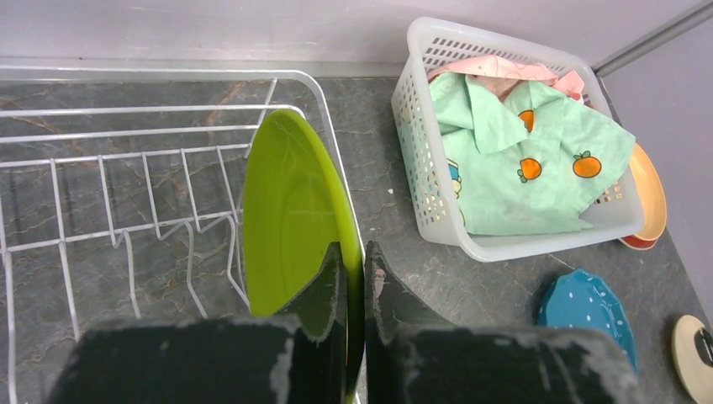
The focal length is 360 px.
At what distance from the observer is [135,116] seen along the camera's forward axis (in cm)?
32.4

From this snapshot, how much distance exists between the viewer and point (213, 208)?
0.333m

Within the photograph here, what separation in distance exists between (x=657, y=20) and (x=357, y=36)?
61.4cm

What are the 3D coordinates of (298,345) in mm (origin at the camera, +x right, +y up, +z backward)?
(-6, -14, -37)

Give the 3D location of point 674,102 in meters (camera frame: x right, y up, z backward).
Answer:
(0.622, 0.201, -0.716)

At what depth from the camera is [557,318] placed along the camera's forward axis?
0.490 meters

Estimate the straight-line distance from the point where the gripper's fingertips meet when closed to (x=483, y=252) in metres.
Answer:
0.215

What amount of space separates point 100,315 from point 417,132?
0.329 meters

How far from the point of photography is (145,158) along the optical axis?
12.43 inches

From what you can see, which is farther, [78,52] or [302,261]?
[78,52]

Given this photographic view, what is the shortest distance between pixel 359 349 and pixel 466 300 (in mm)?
363

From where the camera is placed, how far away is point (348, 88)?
1.462 feet

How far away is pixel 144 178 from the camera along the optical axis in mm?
313

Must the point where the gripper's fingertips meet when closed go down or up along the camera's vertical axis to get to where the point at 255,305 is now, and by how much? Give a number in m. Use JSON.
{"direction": "down", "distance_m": 0.046}

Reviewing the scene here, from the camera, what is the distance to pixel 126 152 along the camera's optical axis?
0.312 m

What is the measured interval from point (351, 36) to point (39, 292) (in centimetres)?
37.8

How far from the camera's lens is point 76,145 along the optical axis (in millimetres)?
296

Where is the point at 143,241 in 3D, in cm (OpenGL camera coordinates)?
(-18.2, -3.2, -30.0)

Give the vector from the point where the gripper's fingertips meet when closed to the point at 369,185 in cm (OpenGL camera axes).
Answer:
(1.0, 3.9, -27.2)

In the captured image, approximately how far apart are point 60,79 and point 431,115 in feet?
1.068

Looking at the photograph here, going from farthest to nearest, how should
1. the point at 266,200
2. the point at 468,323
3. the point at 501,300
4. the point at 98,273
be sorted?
1. the point at 501,300
2. the point at 468,323
3. the point at 98,273
4. the point at 266,200

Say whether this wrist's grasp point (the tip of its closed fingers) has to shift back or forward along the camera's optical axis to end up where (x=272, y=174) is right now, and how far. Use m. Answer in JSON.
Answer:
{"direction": "forward", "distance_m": 0.051}

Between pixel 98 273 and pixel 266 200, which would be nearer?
pixel 266 200

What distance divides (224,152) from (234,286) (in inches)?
5.03

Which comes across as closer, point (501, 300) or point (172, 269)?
point (172, 269)

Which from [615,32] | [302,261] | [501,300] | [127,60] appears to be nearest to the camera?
[302,261]

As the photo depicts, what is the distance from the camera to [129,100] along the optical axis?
1.068ft
